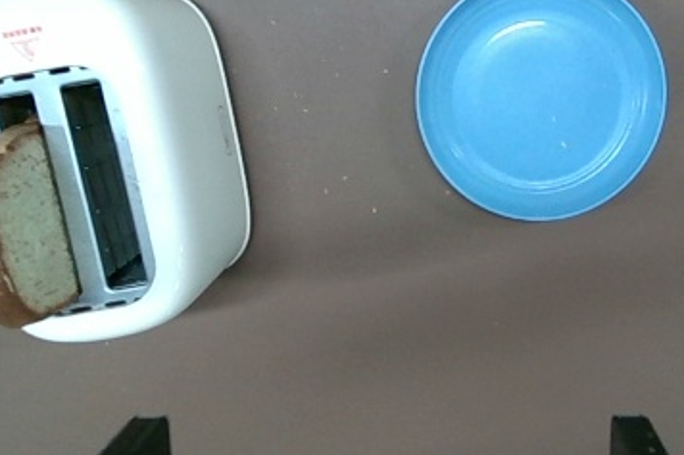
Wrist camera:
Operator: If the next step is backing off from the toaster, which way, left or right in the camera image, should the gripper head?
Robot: right
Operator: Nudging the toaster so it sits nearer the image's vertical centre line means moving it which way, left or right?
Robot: right
